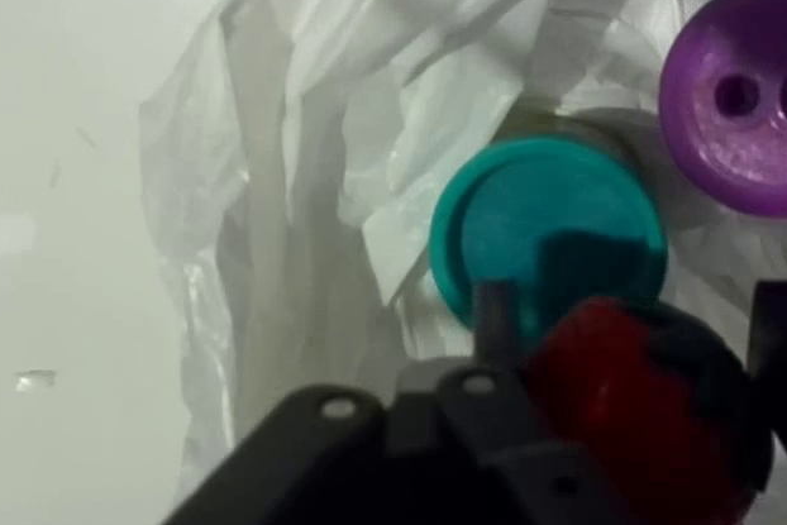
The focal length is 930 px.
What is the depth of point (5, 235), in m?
0.29
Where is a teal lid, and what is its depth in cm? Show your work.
Position in the image: (548, 225)
Edges: (432, 271), (648, 195)
Apparent size = √((648 − 432)² + (271 − 195)²) = 229 px
Real size ≈ 4.9 cm
Distance from the camera = focal length × real size ÷ apparent size = 930 × 4.9 ÷ 229 = 19.9 cm
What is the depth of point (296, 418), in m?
0.12
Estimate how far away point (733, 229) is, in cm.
23.5
